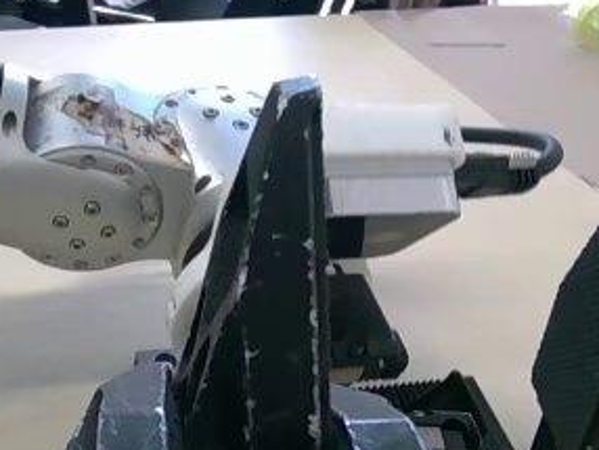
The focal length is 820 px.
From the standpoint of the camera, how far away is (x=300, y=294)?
0.07 meters

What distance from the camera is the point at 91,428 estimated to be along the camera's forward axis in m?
0.07

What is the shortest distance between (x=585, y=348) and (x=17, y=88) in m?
0.18

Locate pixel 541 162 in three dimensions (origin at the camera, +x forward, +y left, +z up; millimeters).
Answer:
(247, -67, 17)

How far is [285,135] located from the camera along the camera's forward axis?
7.6 cm

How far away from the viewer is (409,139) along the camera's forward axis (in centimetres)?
21.3

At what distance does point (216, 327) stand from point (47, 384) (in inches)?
8.89

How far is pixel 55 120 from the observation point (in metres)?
0.25

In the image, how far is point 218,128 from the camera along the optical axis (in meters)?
0.27

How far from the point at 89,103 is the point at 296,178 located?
7.75 inches

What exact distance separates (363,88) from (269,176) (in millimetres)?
499

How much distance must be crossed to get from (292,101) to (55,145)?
184 mm

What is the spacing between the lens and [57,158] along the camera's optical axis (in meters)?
0.25

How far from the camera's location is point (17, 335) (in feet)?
0.99

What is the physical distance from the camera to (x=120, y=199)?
0.26 metres

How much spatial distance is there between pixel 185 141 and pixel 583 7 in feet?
1.59

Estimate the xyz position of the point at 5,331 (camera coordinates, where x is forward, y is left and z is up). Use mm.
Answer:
(305, 114, -41)

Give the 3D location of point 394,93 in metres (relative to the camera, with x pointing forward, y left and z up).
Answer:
(0.562, -0.059, 0.085)
